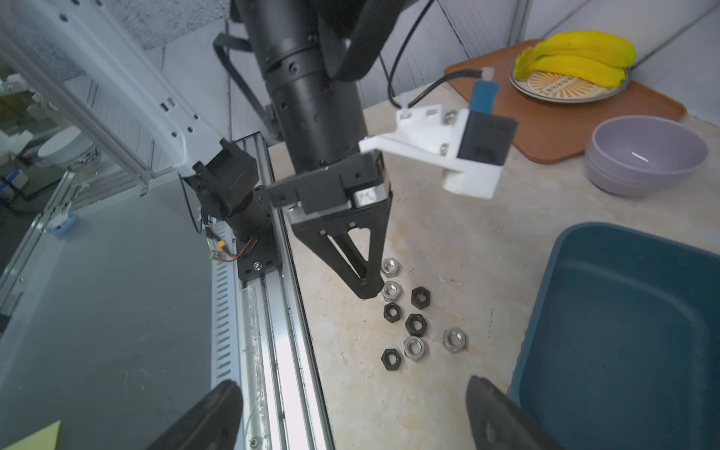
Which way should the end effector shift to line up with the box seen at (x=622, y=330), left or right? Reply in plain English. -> Right, that's it.
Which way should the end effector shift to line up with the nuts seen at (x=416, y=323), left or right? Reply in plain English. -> Right, that's it.
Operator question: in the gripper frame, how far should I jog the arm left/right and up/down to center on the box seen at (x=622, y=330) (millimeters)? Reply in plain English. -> Move the gripper 282 mm to the right and 111 mm down.
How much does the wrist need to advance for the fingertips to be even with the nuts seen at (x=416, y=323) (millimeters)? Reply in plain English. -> 177 mm in the pointing direction.
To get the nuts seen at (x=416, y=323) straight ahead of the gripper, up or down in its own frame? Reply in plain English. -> Move the gripper down.
